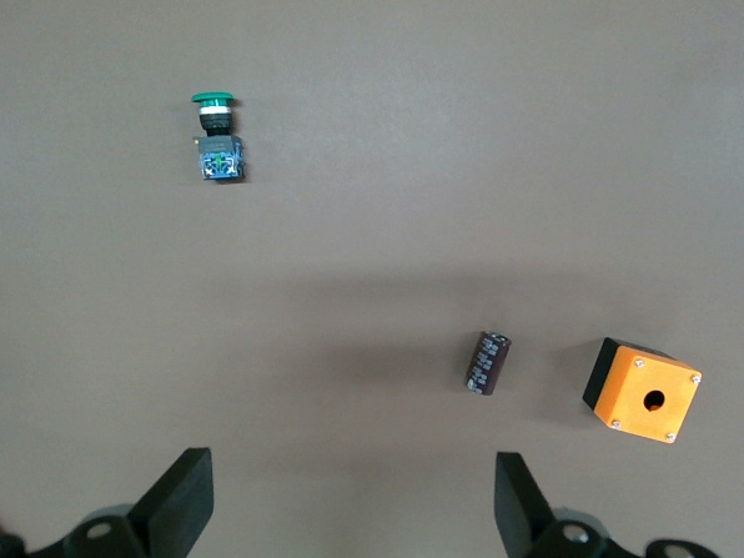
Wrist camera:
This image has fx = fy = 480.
Input: Which way to the orange box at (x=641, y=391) from the tool tip, left or right?
Output: Pretty sure it's right.
Input: Robot self-check: advance 70 centimeters in gripper direction; still short of the orange box?
Output: no
